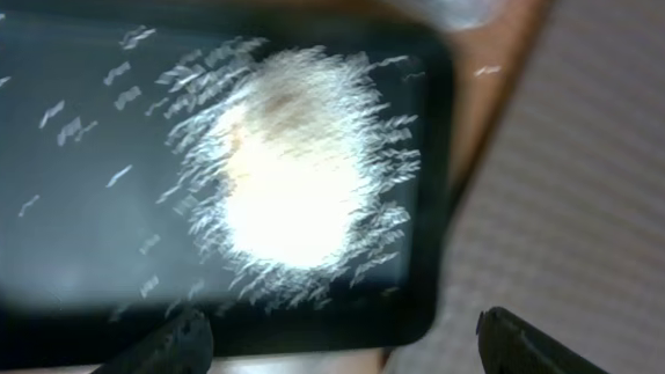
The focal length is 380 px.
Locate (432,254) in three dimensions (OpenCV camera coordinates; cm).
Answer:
(6.3, 4.2, 23.4)

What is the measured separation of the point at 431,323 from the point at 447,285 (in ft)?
0.163

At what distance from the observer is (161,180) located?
0.728 ft

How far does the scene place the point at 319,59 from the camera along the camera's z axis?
22.7 centimetres

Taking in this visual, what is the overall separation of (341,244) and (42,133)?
181mm

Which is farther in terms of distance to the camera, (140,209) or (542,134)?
(542,134)

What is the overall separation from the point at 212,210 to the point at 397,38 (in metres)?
0.148

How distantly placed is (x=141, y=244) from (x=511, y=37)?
272mm

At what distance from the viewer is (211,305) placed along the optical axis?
23.9cm

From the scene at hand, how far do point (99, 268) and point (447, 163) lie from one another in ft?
0.705

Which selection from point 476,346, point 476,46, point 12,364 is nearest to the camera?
point 12,364

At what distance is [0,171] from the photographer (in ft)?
0.676

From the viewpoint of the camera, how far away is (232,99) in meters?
0.221

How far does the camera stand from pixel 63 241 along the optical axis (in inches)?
8.56

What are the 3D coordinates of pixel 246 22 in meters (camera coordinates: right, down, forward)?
(-0.045, -0.086, 0.200)

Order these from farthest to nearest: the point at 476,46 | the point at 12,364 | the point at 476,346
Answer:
the point at 476,346
the point at 476,46
the point at 12,364

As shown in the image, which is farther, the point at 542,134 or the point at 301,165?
the point at 542,134

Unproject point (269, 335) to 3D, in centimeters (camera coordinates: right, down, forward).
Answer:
(-3.8, 9.0, 22.8)

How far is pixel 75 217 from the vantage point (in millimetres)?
216

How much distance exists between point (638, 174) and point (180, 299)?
34.9 centimetres

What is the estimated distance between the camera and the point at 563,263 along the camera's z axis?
286 millimetres

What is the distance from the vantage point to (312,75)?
0.747ft
